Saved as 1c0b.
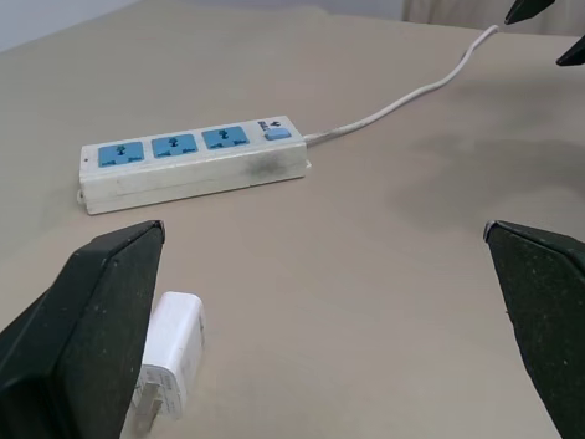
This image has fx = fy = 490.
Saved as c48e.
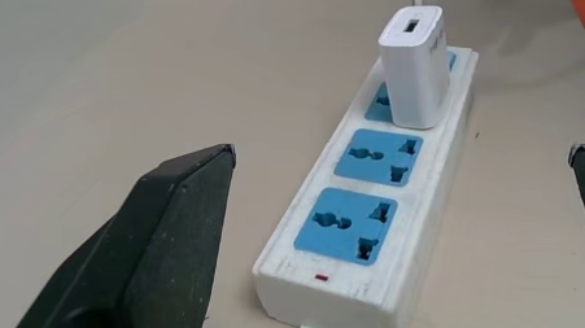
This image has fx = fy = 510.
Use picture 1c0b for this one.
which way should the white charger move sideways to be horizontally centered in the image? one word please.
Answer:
right
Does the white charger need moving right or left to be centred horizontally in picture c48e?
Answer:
left
